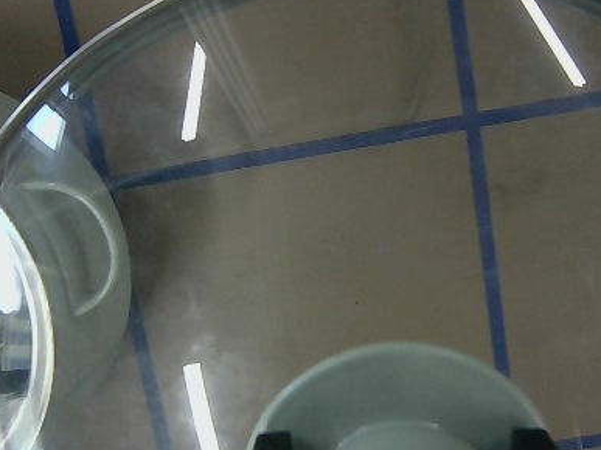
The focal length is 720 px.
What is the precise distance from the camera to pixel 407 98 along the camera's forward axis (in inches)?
17.30

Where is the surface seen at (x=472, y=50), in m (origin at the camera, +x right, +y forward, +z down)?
(0.104, 0.425, -0.106)

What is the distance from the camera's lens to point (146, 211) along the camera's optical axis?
45.0 centimetres

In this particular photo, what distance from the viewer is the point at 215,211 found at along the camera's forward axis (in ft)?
1.497

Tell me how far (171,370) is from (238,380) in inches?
1.78

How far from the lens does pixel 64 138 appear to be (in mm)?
202

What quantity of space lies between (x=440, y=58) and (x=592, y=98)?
93 millimetres

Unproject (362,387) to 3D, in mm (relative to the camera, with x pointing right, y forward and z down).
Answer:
(13, 155, 35)

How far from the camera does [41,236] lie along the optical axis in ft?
1.196

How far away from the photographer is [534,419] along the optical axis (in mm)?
149

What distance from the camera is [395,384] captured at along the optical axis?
154 millimetres

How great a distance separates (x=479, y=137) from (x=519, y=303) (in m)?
0.119

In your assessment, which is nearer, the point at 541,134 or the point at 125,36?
the point at 125,36

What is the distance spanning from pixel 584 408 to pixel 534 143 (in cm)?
19.2

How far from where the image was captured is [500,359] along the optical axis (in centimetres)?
48.7

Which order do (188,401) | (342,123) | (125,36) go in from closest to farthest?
(125,36)
(342,123)
(188,401)

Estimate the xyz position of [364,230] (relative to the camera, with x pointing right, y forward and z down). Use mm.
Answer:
(42, 473, 4)

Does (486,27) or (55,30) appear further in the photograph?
(55,30)

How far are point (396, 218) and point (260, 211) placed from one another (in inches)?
3.54

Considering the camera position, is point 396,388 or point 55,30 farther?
point 55,30

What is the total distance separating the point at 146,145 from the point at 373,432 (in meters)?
0.277

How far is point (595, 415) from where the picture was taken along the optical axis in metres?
0.488

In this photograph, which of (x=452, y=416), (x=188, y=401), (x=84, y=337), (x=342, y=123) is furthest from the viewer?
(x=188, y=401)
